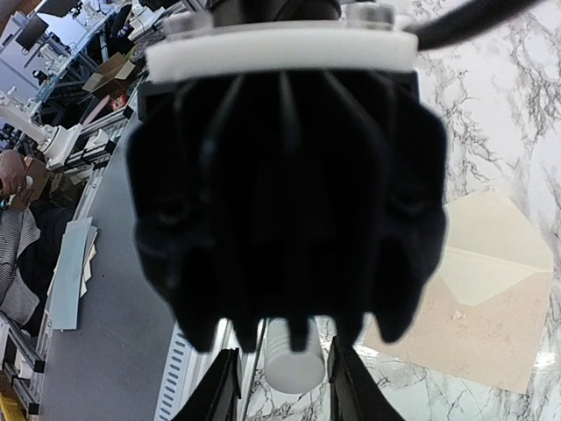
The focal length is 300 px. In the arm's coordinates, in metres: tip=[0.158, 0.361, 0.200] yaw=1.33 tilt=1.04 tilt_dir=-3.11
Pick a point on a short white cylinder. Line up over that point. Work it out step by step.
Short white cylinder: pixel (293, 373)
Where the gripper would land: (276, 361)
Error right in the picture ~ 0.009 m
Error up in the picture ~ -0.004 m
Picture right, in the arm's axes = (cos(yaw), sin(yaw)) = (cos(1.33), sin(1.33)) = (0.238, 0.971)
Picture up, in the arm's axes = (-sin(yaw), cos(yaw)) = (-0.971, 0.238)
Move = error right * picture right + error up * picture up = 0.009 * (0.238, 0.971) + (-0.004) * (-0.971, 0.238) = (0.006, 0.008) m
New position = tip + move = (0.158, 0.361) + (0.006, 0.008) = (0.164, 0.369) m
Distance to move = sqrt(0.006**2 + 0.008**2) = 0.010 m
Lined up already (within 0.02 m)? 0.010 < 0.02, so yes
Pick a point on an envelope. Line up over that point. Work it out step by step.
Envelope: pixel (476, 331)
Where the gripper would land: (276, 361)
Error right in the picture ~ 0.107 m
Error up in the picture ~ 0.007 m
Picture right, in the arm's axes = (cos(yaw), sin(yaw)) = (cos(1.33), sin(1.33)) = (0.238, 0.971)
Picture up, in the arm's axes = (-sin(yaw), cos(yaw)) = (-0.971, 0.238)
Move = error right * picture right + error up * picture up = 0.107 * (0.238, 0.971) + 0.007 * (-0.971, 0.238) = (0.019, 0.106) m
New position = tip + move = (0.158, 0.361) + (0.019, 0.106) = (0.177, 0.467) m
Distance to move = sqrt(0.019**2 + 0.106**2) = 0.108 m
Lined up already (within 0.02 m)? 0.108 >= 0.02, so no
